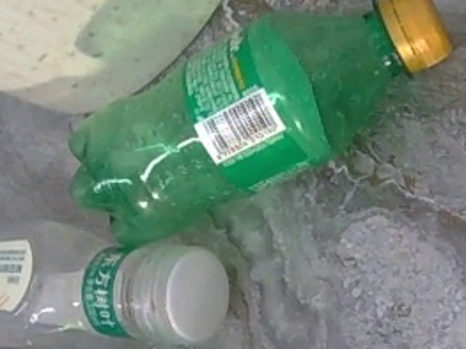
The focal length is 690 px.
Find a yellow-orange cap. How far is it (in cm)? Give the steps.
Position in the image: (410, 15)
Edges: (392, 38), (440, 14)
Apparent span = sqrt((440 - 392)^2 + (38 - 14)^2) = 54 px
True span ≈ 1.8 cm
Distance from the camera = focal length * true span / apparent span = 690 * 1.8 / 54 = 23.0 cm
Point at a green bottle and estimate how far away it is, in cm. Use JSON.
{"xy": [271, 101], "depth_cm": 24.6}
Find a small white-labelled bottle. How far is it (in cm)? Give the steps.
Position in the image: (32, 284)
Edges: (72, 227), (72, 333)
Apparent span = 333 - 227 = 106 px
True span ≈ 4.7 cm
Distance from the camera = focal length * true span / apparent span = 690 * 4.7 / 106 = 30.6 cm
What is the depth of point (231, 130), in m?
0.253
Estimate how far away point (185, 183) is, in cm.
27.2
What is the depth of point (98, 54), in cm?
34.1
